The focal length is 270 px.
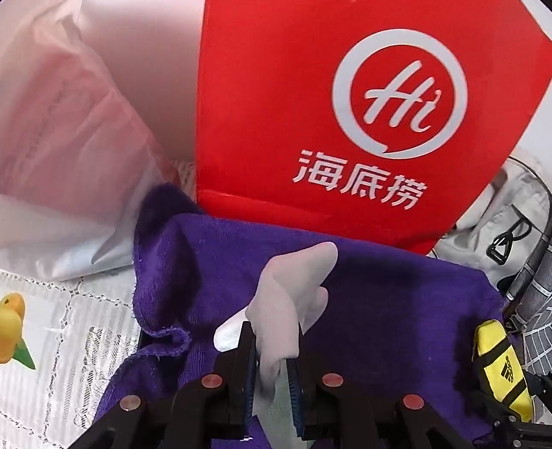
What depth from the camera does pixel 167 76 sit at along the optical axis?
8.37 inches

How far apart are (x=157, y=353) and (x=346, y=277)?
6.12 inches

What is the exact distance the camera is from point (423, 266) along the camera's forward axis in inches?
8.54

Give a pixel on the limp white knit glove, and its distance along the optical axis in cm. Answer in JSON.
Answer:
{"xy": [289, 290], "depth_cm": 11.8}

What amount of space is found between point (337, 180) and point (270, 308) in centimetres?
10.3

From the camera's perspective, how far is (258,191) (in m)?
0.185

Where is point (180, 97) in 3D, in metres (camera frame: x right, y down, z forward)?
(-0.092, -0.128, 0.229)

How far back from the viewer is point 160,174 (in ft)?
0.601

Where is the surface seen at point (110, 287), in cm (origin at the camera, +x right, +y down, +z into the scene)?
(-12.8, 4.5, 17.1)

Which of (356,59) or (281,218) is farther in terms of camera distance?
(281,218)

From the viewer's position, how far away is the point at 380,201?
18.3cm

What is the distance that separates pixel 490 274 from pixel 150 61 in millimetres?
423

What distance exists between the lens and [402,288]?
219 millimetres

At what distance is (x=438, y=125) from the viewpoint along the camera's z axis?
0.134m

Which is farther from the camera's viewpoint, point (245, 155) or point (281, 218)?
point (281, 218)

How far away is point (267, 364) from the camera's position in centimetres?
9.0

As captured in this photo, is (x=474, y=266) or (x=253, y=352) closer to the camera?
(x=253, y=352)

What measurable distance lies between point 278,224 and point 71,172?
0.149 metres
